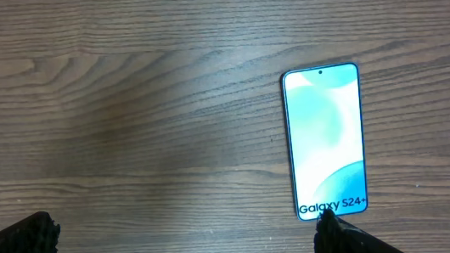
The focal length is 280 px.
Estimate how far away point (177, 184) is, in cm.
29.2
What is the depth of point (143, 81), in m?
0.277
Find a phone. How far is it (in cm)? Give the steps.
Position in the image: (321, 88)
Edge pixels: (287, 145), (363, 137)
Size in pixels = sqrt((363 - 287)**2 + (145 - 137)**2) = 76 px
True size ~ 7.7 cm
Distance from the camera = focal length * true size / size in pixels = 280 * 7.7 / 76 = 28.4 cm
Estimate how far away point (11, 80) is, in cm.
27.5
